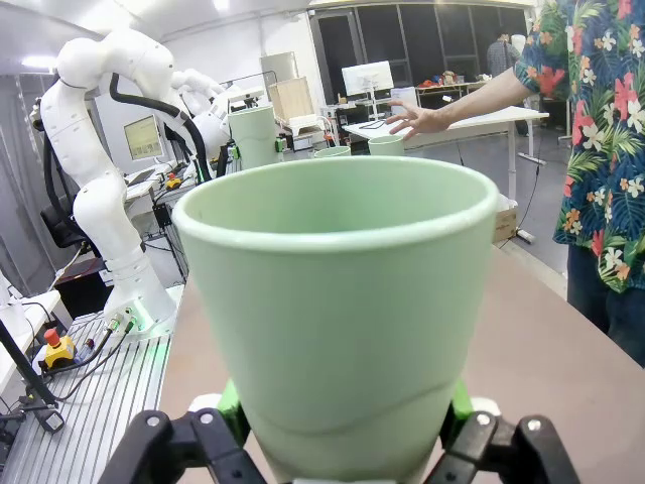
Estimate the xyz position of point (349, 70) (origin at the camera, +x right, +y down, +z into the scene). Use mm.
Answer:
(353, -2546, 4539)

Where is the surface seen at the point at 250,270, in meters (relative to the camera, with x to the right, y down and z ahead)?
(-0.013, 0.003, 0.062)

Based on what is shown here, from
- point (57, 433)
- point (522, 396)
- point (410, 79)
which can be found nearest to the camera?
point (522, 396)

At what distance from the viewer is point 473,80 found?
18.254 feet

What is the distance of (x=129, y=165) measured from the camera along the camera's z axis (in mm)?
3254

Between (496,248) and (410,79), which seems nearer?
(496,248)

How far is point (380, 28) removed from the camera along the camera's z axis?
4.933m

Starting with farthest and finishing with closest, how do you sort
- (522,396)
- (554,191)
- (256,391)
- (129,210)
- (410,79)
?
(410,79) > (554,191) > (129,210) > (522,396) > (256,391)

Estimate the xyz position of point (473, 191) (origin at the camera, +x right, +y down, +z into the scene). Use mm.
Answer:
(39, -16, 87)

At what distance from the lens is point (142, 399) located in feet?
2.105

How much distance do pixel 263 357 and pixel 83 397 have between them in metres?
0.858

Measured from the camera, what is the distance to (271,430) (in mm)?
89

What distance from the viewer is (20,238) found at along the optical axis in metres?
3.043

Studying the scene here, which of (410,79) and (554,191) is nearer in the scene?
(554,191)

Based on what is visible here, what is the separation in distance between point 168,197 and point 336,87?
13.114 ft

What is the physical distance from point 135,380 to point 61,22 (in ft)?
13.922

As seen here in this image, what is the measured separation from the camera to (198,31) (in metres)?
4.519

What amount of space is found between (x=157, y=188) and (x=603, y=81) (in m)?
2.599

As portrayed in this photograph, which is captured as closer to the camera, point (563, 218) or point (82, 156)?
point (563, 218)

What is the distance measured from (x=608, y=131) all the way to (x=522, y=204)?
2695 millimetres

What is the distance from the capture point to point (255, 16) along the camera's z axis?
457.6cm

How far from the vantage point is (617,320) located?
0.552 meters

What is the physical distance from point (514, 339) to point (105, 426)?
75.2cm
